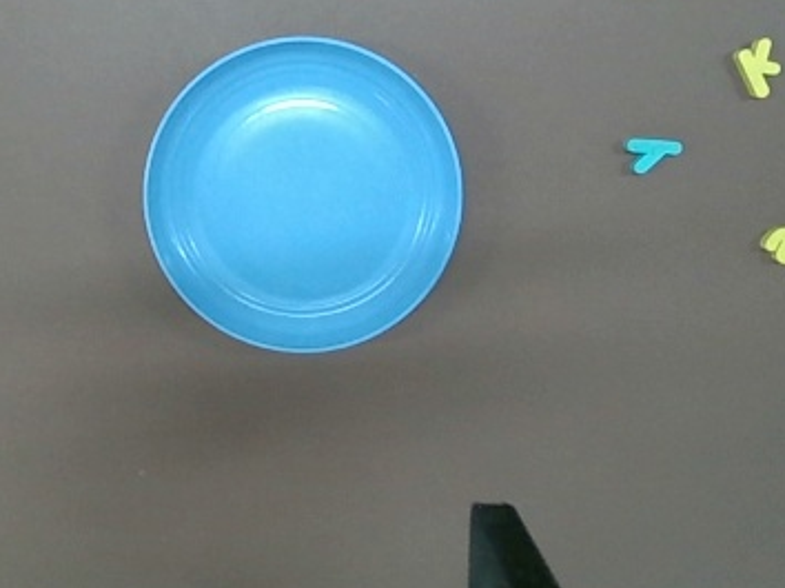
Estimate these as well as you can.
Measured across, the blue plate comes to 0.20 m.
